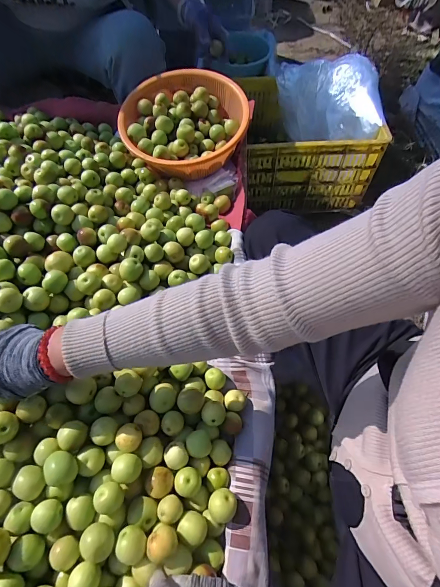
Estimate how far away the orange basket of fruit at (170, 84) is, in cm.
71.9
